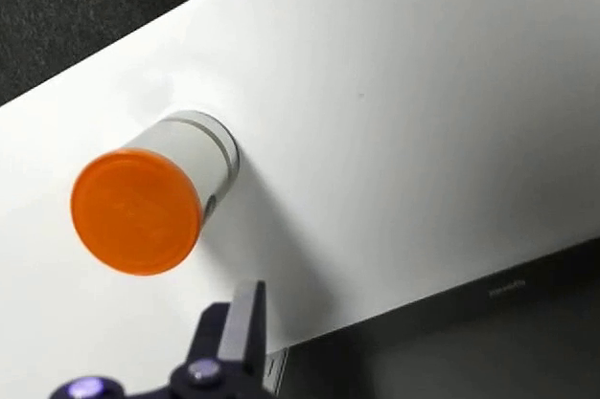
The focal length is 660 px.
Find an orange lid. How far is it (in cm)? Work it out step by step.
Position in the image: (134, 192)
Edges: (72, 211), (200, 211)
Apparent span = 200 - 72 = 128 px
True span: about 7.5 cm
Depth = focal length * true span / apparent span = 660 * 7.5 / 128 = 38.7 cm
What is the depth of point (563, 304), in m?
0.413
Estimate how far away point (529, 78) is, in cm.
44.7
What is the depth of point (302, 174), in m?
0.493
